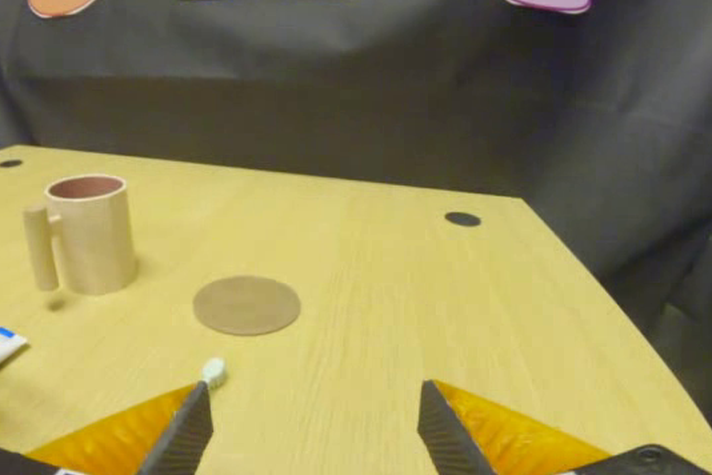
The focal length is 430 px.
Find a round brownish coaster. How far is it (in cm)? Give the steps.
Pixel: (244, 304)
Edges: (194, 306), (300, 306)
Size in the image = 300 - 194 = 106 px
Physical size ≈ 9.2 cm
Depth = focal length × physical size / size in the image = 430 × 9.2 / 106 = 37.3 cm
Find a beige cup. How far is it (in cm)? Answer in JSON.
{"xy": [79, 224], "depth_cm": 31.4}
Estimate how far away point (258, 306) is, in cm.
35.3
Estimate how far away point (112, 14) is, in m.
0.75
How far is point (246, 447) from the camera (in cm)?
20.2
